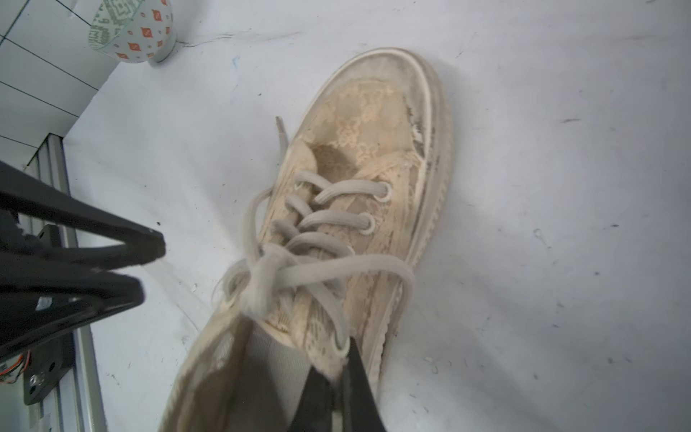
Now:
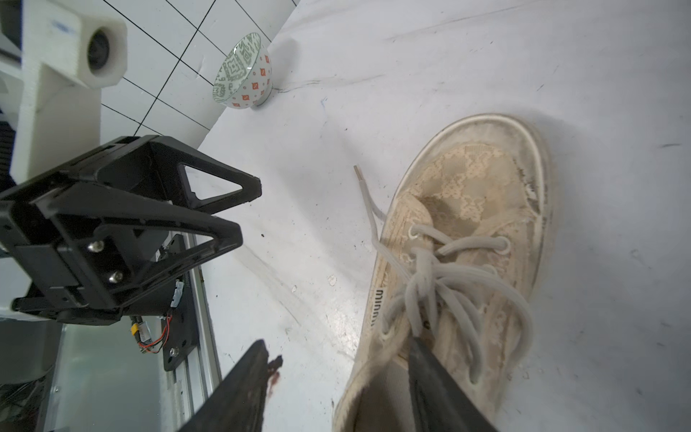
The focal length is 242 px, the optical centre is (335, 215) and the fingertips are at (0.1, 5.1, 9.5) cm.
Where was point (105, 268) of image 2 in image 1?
out of view
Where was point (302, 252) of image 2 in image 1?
[205, 243]
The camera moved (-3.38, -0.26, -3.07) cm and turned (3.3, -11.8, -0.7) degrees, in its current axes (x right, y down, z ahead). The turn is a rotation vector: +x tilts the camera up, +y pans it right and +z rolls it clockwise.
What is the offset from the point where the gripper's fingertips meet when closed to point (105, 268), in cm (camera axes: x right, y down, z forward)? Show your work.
In image 1: out of view, so can't triangulate
Depth ~ 12.4 cm
Right of the camera ~ -11.8 cm
Down from the camera ~ 2.5 cm
From the fingertips = (right, down, depth) - fingertips = (-11.8, 2.5, 12.4) - (0.1, 5.1, 9.5) = (-11.9, -2.6, 2.9) cm
If I closed now, would that point be between the fingertips? no
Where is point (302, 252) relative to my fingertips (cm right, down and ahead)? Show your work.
In image 1: (205, 243)
Lens distortion: small
Without the rotation = (205, 243) rotated by (-3.3, 11.8, 0.7) degrees = (262, 253)
Parallax in x = 262 - 302 = -40 px
Pixels from centre = 262 - 335 = -73 px
Depth = (focal length * move right - pixels from centre * move ahead) / parallax = (242 * (-3.38) - (-73) * (-3.07)) / (-40) = (-817.96 - 224.11) / (-40) = -1042.07 / (-40) = 26.1 cm
Right of the camera ~ -3.5 cm
Down from the camera ~ 3.7 cm
From the fingertips = (right, down, depth) - fingertips = (-3.5, 3.7, 26.1) - (0.1, 5.1, 9.5) = (-3.6, -1.4, 16.6) cm
If I closed now, would that point be between the fingertips? no
